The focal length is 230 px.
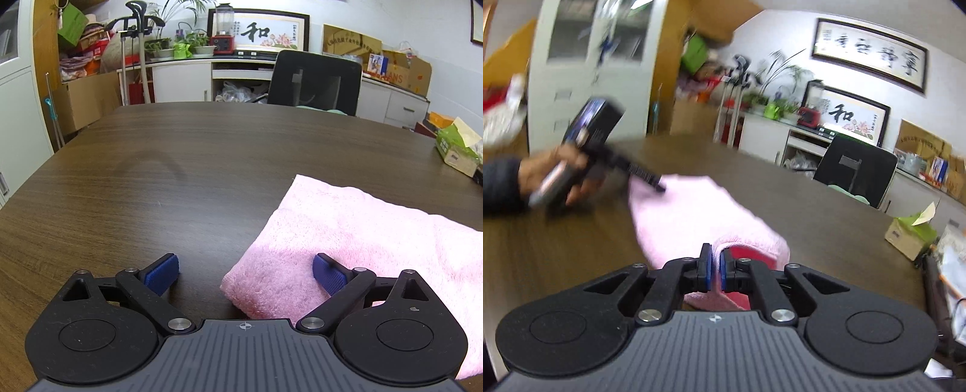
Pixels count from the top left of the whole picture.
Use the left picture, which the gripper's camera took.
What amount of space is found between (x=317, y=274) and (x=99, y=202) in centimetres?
21.8

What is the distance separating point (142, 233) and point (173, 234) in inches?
1.12

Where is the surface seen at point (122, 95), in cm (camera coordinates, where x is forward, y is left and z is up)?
(123.6, 85.2, 74.2)

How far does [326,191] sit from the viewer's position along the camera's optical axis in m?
0.219

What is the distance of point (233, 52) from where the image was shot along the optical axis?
142.2 cm

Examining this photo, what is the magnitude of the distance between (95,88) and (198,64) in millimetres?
696

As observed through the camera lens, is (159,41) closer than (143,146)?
No

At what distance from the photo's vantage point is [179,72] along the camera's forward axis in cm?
123.0

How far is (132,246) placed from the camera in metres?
0.165

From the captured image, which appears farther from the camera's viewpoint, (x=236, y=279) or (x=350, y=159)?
(x=350, y=159)

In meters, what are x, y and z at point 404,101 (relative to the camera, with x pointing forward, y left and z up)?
(1.243, -1.172, 0.767)

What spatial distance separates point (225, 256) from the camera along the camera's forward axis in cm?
16.6

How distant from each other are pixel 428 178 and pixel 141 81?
1695 millimetres

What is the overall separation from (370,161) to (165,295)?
1.053 feet

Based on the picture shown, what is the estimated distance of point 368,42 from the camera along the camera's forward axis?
1402mm

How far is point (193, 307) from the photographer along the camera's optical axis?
131 mm

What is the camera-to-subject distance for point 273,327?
6.0cm

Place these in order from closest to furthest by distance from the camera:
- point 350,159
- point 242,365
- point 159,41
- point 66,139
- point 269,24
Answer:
point 242,365, point 350,159, point 66,139, point 159,41, point 269,24

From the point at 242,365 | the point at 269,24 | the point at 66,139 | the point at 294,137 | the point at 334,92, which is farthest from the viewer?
the point at 269,24

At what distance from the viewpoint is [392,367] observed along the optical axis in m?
0.035

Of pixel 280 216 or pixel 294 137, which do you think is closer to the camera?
pixel 280 216

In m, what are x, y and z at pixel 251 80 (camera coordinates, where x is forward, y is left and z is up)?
(1.406, -0.029, 0.867)

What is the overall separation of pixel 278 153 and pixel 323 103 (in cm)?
85.8
